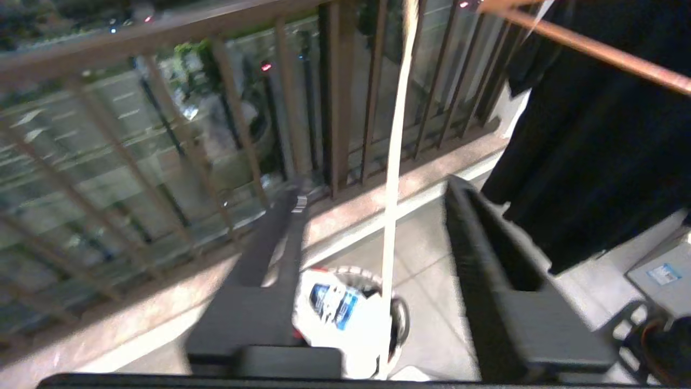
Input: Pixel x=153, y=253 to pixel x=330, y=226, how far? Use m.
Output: 0.60
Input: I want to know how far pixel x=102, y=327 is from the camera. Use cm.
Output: 110
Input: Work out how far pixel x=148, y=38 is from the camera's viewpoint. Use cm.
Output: 60
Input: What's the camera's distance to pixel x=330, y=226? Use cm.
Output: 135
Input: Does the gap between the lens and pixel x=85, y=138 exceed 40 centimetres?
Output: yes
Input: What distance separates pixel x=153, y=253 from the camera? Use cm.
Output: 110
